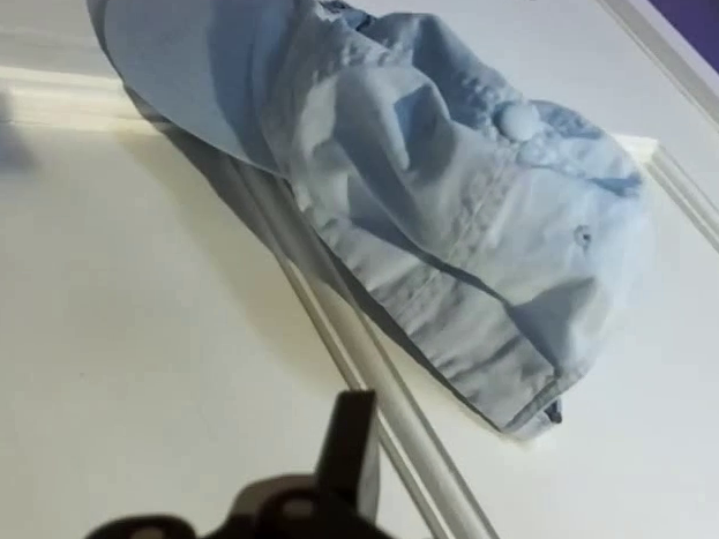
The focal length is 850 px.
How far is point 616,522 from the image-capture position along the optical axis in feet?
1.106

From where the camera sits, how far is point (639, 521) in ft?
1.128

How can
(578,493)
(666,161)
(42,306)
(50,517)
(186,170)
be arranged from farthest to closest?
(666,161) > (186,170) > (578,493) > (42,306) > (50,517)

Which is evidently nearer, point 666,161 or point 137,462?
point 137,462

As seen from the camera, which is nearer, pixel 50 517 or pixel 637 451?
pixel 50 517

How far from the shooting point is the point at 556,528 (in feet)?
1.047

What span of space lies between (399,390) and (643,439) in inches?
5.28

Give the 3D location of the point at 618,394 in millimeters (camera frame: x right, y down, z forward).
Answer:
(125, 60, 397)

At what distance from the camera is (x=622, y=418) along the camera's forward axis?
38.6 centimetres

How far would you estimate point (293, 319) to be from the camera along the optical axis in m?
0.338

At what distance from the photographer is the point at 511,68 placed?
60.0 centimetres

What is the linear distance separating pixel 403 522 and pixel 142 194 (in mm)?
166

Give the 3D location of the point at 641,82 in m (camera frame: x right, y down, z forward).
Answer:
(0.241, -0.160, 0.714)

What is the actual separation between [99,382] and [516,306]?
144 mm

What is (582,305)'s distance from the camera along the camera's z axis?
11.68 inches

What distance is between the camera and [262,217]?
1.217ft

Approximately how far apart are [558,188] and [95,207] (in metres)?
0.173
